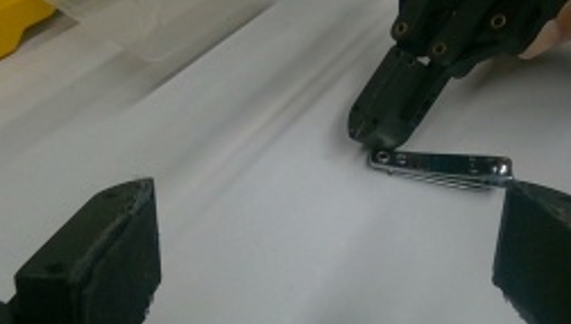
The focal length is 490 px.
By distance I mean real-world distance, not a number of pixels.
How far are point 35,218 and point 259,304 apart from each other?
91mm

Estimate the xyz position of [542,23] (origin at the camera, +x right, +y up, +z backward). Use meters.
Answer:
(0.093, 0.050, -0.178)

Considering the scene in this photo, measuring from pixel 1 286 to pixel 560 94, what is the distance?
0.268 m

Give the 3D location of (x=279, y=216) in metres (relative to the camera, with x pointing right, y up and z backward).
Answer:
(-0.002, -0.022, -0.194)

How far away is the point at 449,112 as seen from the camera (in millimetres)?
241

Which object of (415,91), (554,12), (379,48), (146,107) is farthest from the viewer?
(379,48)

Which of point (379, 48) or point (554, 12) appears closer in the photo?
point (554, 12)

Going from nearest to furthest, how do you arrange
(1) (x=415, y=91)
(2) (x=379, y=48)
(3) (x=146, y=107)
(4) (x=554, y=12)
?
1. (4) (x=554, y=12)
2. (1) (x=415, y=91)
3. (3) (x=146, y=107)
4. (2) (x=379, y=48)

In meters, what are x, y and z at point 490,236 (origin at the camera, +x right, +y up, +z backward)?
(0.082, -0.030, -0.195)

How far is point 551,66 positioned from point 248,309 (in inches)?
8.45

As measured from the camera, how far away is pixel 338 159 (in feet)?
0.706

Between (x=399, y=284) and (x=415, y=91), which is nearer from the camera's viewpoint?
(x=399, y=284)

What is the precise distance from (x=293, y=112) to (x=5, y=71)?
0.455 ft

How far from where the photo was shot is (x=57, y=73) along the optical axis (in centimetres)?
23.7

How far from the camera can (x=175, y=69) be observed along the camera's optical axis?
245 mm

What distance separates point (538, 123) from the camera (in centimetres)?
24.0

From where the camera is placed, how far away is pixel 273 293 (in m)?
0.173

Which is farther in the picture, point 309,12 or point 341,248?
point 309,12

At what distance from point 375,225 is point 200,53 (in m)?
0.128

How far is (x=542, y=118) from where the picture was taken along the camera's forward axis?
24.3 cm

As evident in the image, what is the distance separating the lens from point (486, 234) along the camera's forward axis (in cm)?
19.6

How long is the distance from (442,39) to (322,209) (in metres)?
0.080

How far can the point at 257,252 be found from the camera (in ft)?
0.600
